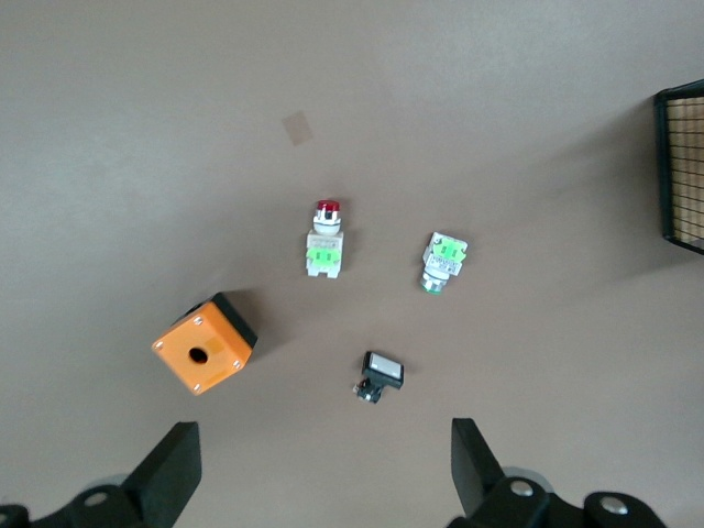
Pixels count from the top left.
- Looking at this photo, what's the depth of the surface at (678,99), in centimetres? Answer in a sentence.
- In camera coordinates, the surface at (678,99) has a depth of 40.1 centimetres.
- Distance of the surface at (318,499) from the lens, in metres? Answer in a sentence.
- From the lens, the surface at (318,499) is about 0.607 metres away.
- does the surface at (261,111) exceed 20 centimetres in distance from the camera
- yes
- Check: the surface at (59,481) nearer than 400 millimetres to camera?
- no
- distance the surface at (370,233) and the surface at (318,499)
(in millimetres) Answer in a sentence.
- The 3D distance between the surface at (370,233) and the surface at (318,499) comes to 399 millimetres.
